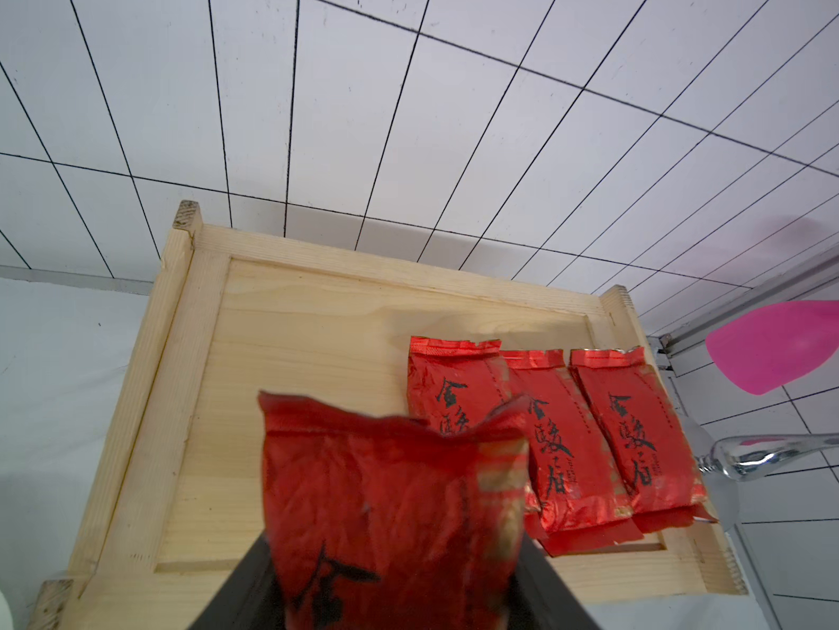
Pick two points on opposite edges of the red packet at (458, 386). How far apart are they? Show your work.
Actual span: about 5.2 cm
Endpoints: (407, 384), (509, 389)
Span in the image = sqrt((509 - 407)^2 + (389 - 384)^2) = 102 px
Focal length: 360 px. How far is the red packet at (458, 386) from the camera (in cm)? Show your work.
Distance from the camera = focal length * actual span / span in the image = 360 * 5.2 / 102 = 18.4 cm
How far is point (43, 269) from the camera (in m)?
0.400
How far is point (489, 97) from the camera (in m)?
0.279
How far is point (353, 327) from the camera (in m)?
0.210
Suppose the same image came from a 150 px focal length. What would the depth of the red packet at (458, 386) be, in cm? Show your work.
Distance from the camera = focal length * actual span / span in the image = 150 * 5.2 / 102 = 7.6 cm
